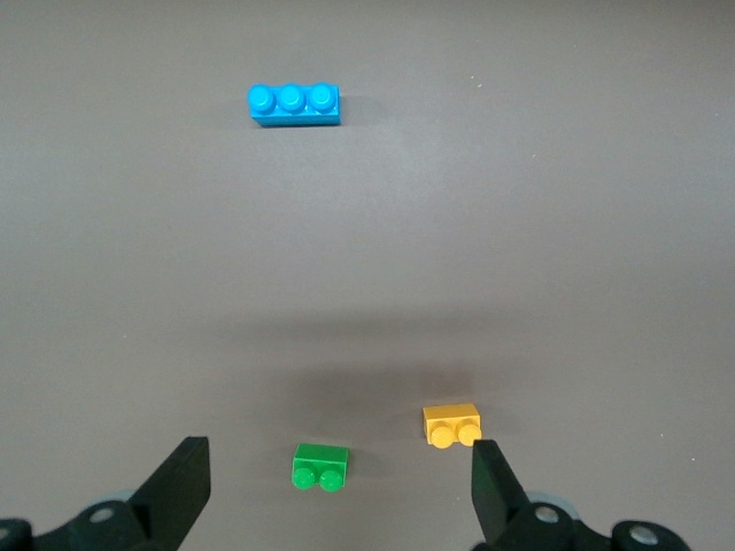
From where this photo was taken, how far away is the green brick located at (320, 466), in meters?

About 0.517 meters from the camera.

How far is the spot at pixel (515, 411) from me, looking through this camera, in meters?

0.551 meters, roughly.

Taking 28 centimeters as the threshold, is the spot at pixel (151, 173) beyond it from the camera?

Yes

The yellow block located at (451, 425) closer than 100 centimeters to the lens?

Yes

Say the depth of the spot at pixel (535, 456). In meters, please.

The camera is 0.559 meters from the spot at pixel (535, 456).

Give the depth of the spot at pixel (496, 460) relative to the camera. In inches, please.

That's 5.2 inches.

